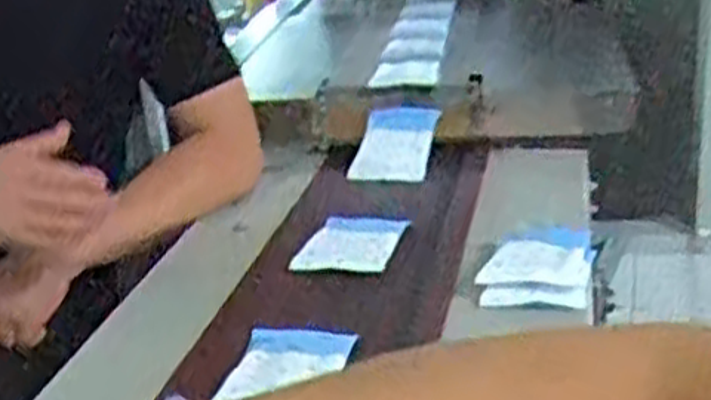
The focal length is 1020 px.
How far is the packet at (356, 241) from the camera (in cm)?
96.1
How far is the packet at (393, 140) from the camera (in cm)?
119.2
